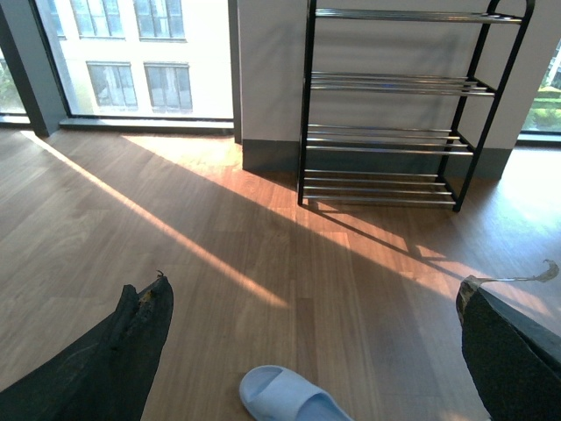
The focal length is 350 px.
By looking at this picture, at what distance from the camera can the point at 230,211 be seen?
1014 mm

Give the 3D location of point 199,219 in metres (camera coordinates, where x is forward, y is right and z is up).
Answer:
(0.978, -0.225, -0.012)

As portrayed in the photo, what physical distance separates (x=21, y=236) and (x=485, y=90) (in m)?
1.382

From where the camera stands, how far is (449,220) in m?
0.983

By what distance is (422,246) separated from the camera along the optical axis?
2.902 feet

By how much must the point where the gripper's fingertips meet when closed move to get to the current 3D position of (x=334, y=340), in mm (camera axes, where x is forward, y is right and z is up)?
(566, 95, -218)

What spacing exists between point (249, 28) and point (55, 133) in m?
1.106

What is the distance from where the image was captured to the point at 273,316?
71.0cm

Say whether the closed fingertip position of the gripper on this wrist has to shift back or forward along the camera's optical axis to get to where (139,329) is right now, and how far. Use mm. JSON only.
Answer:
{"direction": "back", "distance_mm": 22}

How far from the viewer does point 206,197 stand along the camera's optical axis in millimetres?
1092

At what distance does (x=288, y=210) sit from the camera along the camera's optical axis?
1022 mm

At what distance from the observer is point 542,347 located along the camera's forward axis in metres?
0.071

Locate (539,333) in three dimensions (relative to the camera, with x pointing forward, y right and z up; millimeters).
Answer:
(76, 57, -26)

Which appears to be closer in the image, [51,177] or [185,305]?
[185,305]

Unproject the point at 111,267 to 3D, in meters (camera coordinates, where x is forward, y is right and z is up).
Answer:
(0.809, -0.391, -0.122)

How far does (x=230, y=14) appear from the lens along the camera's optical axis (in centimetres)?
127.6

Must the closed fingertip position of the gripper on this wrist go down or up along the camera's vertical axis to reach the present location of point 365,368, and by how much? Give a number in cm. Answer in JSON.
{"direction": "down", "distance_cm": 25.2}

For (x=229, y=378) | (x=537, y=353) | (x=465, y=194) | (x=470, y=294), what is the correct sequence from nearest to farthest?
(x=537, y=353), (x=470, y=294), (x=229, y=378), (x=465, y=194)

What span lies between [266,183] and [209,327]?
0.592 m

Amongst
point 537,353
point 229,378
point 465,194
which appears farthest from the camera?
point 465,194

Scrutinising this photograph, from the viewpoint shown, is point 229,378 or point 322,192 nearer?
point 229,378

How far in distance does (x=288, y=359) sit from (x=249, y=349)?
2.98 inches

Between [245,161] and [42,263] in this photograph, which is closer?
[42,263]

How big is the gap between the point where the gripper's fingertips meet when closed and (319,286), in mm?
691

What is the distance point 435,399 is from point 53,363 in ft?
2.171

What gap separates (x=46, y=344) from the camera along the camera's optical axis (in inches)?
25.42

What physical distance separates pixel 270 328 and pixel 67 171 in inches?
40.03
